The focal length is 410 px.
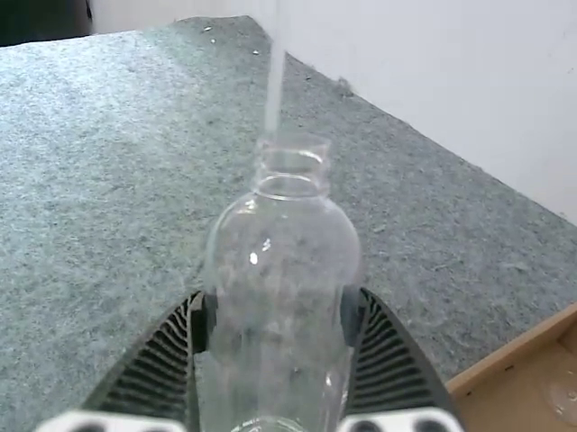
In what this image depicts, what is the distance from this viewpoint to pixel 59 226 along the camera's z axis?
34.3cm

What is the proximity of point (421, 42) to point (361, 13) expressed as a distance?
11.0 cm

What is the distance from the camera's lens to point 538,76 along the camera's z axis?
48.1 cm

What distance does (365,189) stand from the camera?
0.460 meters

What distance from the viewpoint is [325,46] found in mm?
666

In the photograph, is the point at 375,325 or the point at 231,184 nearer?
the point at 375,325

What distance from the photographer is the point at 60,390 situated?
0.256 meters

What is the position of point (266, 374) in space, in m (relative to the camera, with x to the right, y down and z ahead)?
(-0.010, 0.053, 0.138)

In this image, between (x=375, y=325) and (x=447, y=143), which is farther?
(x=447, y=143)

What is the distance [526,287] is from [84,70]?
1.852 ft

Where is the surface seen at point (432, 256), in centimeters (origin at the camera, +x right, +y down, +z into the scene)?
(13.6, 4.0, 40.9)

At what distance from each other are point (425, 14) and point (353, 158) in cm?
23.1

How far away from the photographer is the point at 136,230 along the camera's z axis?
13.76 inches

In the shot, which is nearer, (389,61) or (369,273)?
(369,273)

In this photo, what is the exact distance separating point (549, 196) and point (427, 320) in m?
0.283

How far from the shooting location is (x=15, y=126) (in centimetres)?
42.7

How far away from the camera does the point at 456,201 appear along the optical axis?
1.579ft
